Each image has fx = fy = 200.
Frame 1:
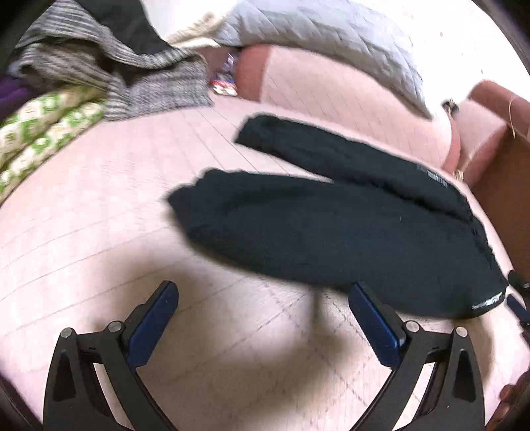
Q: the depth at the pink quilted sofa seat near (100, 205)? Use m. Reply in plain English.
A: Relative to the camera, the pink quilted sofa seat near (100, 205) sits at a depth of 0.15 m.
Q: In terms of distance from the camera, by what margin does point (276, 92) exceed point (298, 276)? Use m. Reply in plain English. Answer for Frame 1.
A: From the viewpoint, point (276, 92) is farther than point (298, 276) by approximately 0.33 m.
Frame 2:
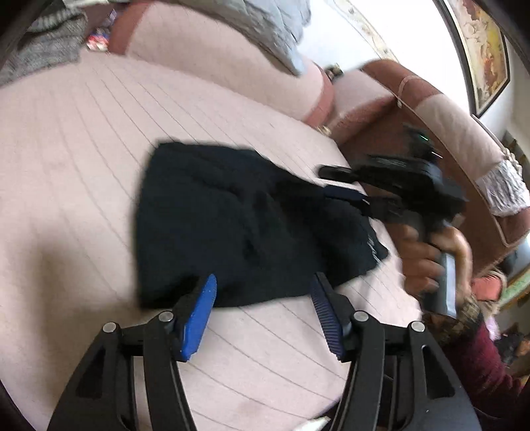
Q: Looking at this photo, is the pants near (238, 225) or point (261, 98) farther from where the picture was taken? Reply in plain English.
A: For the pants near (238, 225) versus point (261, 98), the deeper object is point (261, 98).
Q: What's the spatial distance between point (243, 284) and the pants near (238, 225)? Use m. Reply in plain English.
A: The segment joining point (243, 284) and the pants near (238, 225) has a length of 0.06 m.
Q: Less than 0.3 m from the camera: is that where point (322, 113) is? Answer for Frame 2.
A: No.
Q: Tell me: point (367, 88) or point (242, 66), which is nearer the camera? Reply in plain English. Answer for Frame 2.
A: Between point (367, 88) and point (242, 66), the lens is nearest to point (242, 66).
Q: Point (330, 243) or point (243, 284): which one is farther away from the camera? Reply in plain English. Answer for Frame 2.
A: Comparing point (243, 284) and point (330, 243), the more distant object is point (330, 243).
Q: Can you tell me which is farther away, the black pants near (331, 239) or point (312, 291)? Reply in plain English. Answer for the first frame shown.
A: Comparing point (312, 291) and the black pants near (331, 239), the more distant object is the black pants near (331, 239).
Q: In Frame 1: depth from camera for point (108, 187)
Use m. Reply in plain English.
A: Looking through the camera, point (108, 187) is about 0.17 m away.
